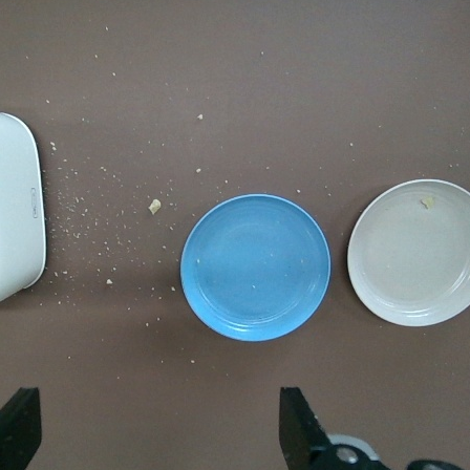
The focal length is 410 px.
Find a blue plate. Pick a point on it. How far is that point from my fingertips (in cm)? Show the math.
Where the fingertips would meet: at (161, 396), depth ≈ 16.4 cm
Blue plate: at (257, 256), depth ≈ 55.2 cm
Forward = object depth - fingertip depth = 55.2 - 16.4 = 38.8 cm
Right of the fingertips ≈ 10.6 cm
Down from the fingertips ≈ -4.4 cm
Total distance = √(forward² + right² + down²) = √(38.8² + 10.6² + (-4.4)²) = 40.5 cm
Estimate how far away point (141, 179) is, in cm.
54.4
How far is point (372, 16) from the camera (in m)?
0.52
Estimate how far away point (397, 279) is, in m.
0.55
